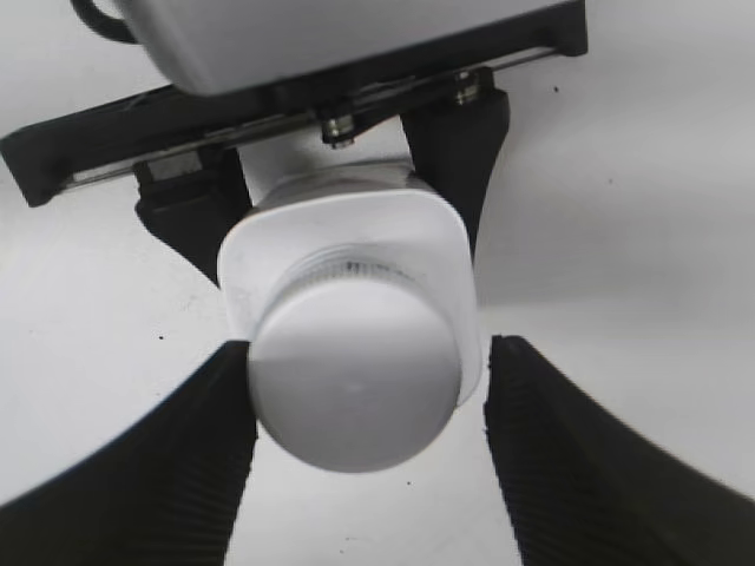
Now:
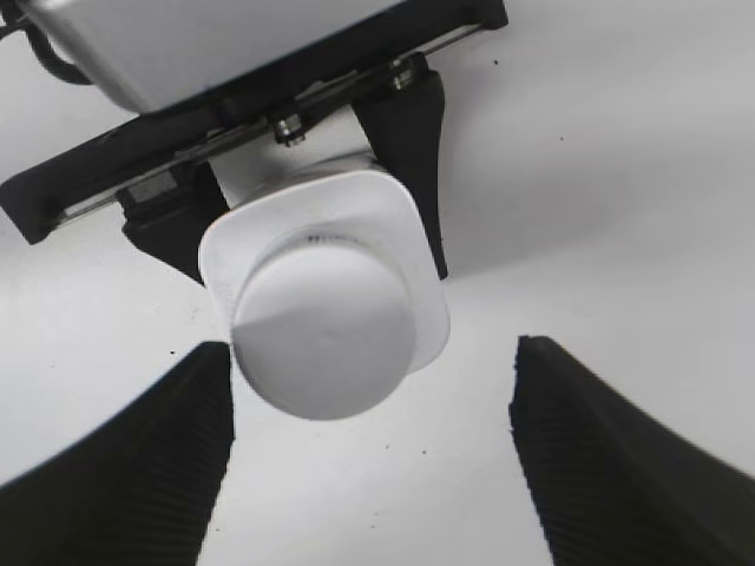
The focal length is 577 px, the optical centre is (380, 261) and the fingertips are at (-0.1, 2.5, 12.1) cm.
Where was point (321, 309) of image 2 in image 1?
[353, 353]
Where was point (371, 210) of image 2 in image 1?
[419, 236]
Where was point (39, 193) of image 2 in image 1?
[48, 152]
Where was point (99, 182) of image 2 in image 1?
[117, 150]
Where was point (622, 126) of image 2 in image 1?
[676, 177]
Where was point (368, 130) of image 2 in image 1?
[412, 138]
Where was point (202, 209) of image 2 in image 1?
[225, 200]
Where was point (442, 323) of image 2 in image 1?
[476, 370]
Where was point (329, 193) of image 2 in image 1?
[376, 210]
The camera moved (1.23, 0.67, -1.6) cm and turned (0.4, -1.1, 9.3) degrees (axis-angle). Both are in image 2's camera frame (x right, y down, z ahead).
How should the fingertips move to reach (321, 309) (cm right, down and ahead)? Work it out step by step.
In image 1: (353, 353)
Lens distortion: small
Corrected for the turn = (353, 353) rotated by (-0.4, 1.1, -9.3) degrees = (380, 359)
Disparity in x = 380 - 321 = 59 px
Pixels from centre = 380 - 380 = 0 px
Depth = (focal length * move right - pixels from centre * move ahead) / disparity = (577 * 1.23 - 0 * (-1.6)) / 59 = (709.71 - 0) / 59 = 709.71 / 59 = 12.0 cm
Right of the camera = (x - centre x) * depth / focal length = (321 - 380) * 12.0 / 577 = -1.2 cm
Down from the camera = (y - centre y) * depth / focal length = (309 - 261) * 12.0 / 577 = 1.0 cm
Offset = (right, down, depth) - fingertips = (-1.2, 1.0, 12.0) - (-0.1, 2.5, 12.1) = (-1.1, -1.5, -0.1) cm
Between the fingers? maybe
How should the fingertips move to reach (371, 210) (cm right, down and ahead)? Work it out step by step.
In image 1: (419, 236)
Lens distortion: small
Corrected for the turn = (419, 236) rotated by (-0.4, 1.1, -9.3) degrees = (426, 233)
Disparity in x = 426 - 371 = 55 px
Pixels from centre = 426 - 380 = 46 px
Depth = (focal length * move right - pixels from centre * move ahead) / disparity = (577 * 1.23 - 46 * (-1.6)) / 55 = (709.71 - (-73.6)) / 55 = 783.31 / 55 = 14.2 cm
Right of the camera = (x - centre x) * depth / focal length = (371 - 380) * 14.2 / 577 = -0.2 cm
Down from the camera = (y - centre y) * depth / focal length = (210 - 261) * 14.2 / 577 = -1.3 cm
Offset = (right, down, depth) - fingertips = (-0.2, -1.3, 14.2) - (-0.1, 2.5, 12.1) = (-0.1, -3.8, 2.1) cm
Between the fingers? no
